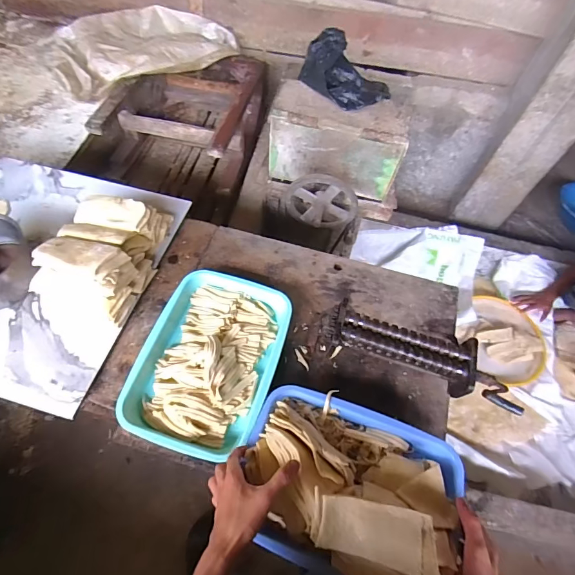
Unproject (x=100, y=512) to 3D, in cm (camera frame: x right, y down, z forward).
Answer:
(-63.4, 76.5, 130.8)

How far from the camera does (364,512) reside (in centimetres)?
49.2

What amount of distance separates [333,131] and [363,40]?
84.3cm

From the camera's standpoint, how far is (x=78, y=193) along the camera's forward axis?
877 millimetres

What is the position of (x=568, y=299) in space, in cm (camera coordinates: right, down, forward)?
(113.6, 4.8, 155.5)

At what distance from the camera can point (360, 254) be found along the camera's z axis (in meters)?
1.77

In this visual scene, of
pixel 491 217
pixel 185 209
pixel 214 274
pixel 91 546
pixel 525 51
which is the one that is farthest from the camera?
pixel 491 217

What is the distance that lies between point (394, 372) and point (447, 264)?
1.16 m

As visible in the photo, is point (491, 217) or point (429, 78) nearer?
point (429, 78)

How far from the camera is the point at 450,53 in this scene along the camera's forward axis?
5.074ft

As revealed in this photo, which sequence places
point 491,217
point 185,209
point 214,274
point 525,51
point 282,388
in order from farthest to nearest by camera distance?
1. point 491,217
2. point 525,51
3. point 185,209
4. point 214,274
5. point 282,388

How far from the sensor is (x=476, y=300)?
1.71 metres

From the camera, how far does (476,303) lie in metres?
1.70

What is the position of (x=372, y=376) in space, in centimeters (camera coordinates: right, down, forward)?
(15.5, 16.3, 70.1)

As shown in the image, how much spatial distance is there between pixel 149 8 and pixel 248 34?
406 mm

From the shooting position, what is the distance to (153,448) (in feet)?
2.04

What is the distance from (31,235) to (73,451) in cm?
90.6

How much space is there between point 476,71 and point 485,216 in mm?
678

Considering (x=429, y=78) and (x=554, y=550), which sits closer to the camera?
(x=554, y=550)

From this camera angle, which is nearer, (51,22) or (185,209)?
(185,209)

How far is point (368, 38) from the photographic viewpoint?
154.1 cm

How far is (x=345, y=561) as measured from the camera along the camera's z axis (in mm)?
497

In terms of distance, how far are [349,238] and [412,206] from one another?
1.06 meters
